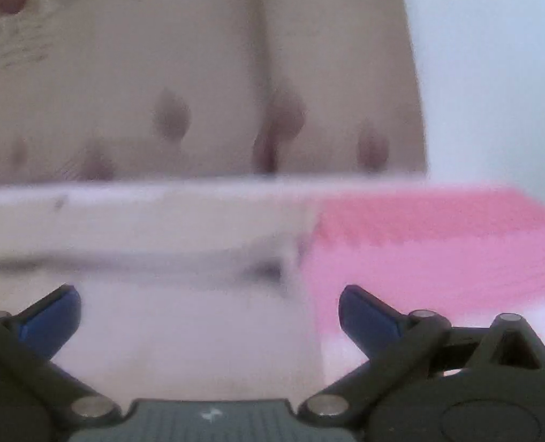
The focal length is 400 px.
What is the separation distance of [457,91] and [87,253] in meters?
0.587

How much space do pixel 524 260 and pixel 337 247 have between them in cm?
20.4

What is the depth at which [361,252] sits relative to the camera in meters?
0.374

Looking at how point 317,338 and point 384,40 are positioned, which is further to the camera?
point 384,40

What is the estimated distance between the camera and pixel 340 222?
1.444 ft

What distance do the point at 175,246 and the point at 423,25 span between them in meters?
0.489

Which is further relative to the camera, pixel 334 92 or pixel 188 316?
pixel 334 92

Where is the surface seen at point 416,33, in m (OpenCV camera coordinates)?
(0.230, -0.280, 0.536)

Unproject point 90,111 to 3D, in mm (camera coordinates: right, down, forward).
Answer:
(-280, -171, 555)

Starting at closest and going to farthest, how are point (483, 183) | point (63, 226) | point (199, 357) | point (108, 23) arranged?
point (199, 357) → point (63, 226) → point (108, 23) → point (483, 183)

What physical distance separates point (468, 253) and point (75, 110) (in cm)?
57.6

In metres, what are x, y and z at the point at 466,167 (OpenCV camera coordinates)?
(0.340, -0.088, 0.632)

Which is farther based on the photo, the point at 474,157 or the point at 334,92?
the point at 474,157

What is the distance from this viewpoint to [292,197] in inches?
20.46

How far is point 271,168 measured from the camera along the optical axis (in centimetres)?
60.8

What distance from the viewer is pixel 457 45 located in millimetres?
548

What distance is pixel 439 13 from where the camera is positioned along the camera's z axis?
1.724 feet

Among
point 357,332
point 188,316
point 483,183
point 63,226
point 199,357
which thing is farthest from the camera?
point 483,183

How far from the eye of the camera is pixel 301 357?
24.3cm

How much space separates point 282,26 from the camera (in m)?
0.483

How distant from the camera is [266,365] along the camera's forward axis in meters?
0.235

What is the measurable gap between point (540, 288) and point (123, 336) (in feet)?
1.158

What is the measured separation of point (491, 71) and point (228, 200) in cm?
49.2
